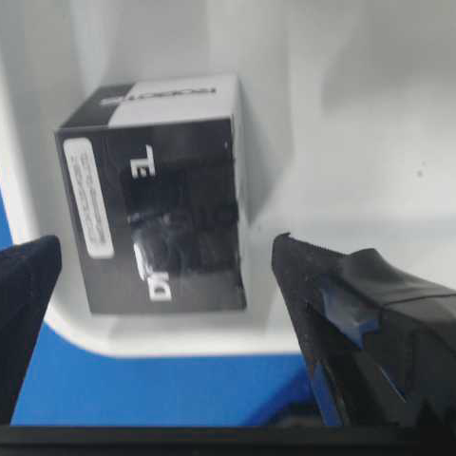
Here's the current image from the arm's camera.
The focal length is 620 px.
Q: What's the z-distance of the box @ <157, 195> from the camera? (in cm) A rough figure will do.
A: 16 cm, roughly.
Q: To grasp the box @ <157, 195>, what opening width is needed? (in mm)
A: About 46 mm across.
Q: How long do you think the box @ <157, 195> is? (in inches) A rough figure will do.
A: 3 in, roughly.
